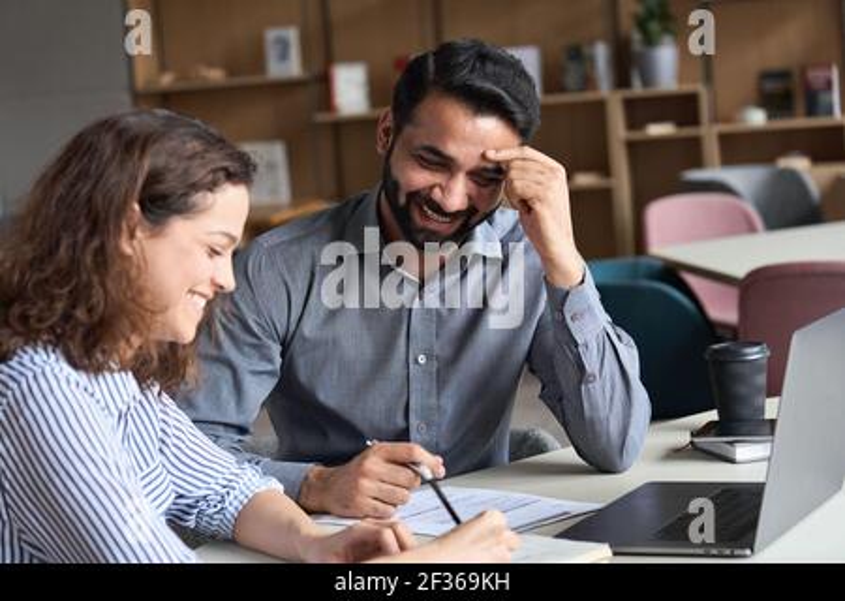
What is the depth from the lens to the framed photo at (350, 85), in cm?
813.3
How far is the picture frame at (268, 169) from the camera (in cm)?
840.6
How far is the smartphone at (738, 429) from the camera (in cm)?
232.6
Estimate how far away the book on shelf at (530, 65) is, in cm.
794.9
